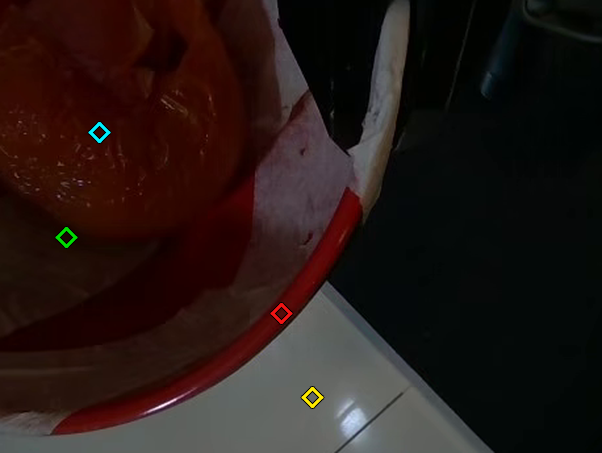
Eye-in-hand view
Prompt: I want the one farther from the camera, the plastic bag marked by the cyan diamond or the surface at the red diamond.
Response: plastic bag marked by the cyan diamond

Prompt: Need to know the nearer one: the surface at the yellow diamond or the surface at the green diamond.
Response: surface at the green diamond

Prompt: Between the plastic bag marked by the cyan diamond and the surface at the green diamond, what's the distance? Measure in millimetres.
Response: 55

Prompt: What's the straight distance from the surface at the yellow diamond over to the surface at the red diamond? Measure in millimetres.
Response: 655

